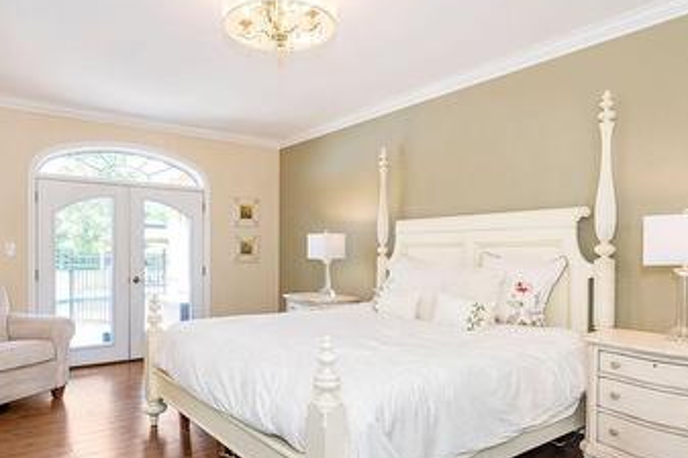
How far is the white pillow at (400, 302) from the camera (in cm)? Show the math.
Edge pixels: (375, 304), (419, 304)
Actual size ≈ 31.3 cm
Size in pixels = 419 - 375 = 44 px
Focal length ≈ 480 px
Distance = focal length × actual size / size in pixels = 480 × 31.3 / 44 = 341.5 cm
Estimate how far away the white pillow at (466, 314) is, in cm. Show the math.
Edge pixels: (434, 308), (492, 320)
Actual size ≈ 36.5 cm
Size in pixels = √((492 - 434)² + (320 - 308)²) = 59 px
Distance = focal length × actual size / size in pixels = 480 × 36.5 / 59 = 296.9 cm
